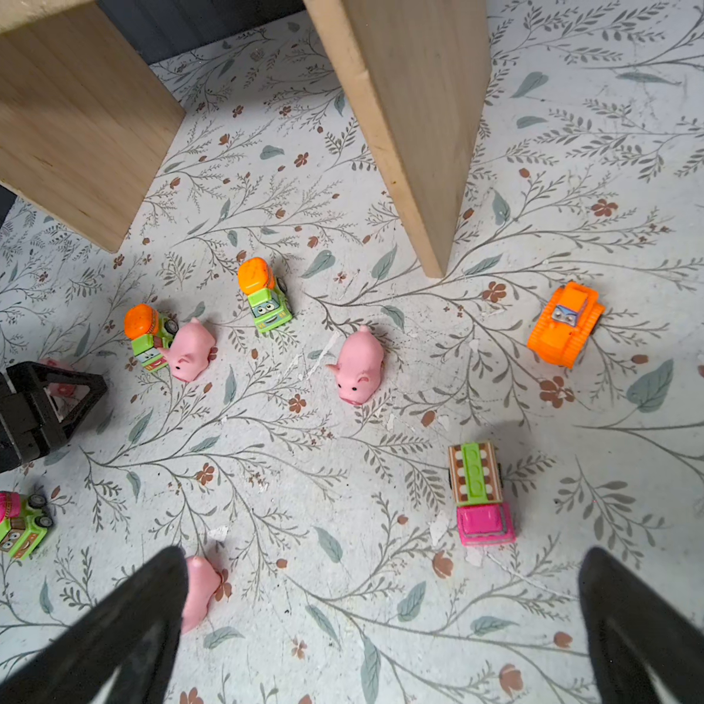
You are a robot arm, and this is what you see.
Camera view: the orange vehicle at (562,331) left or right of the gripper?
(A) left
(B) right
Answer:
B
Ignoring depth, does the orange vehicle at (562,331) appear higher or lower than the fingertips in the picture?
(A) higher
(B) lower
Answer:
A
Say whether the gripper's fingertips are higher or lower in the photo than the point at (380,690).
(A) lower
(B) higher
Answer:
B
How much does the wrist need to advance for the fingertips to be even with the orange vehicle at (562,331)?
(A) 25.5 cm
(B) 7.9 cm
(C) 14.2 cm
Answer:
C
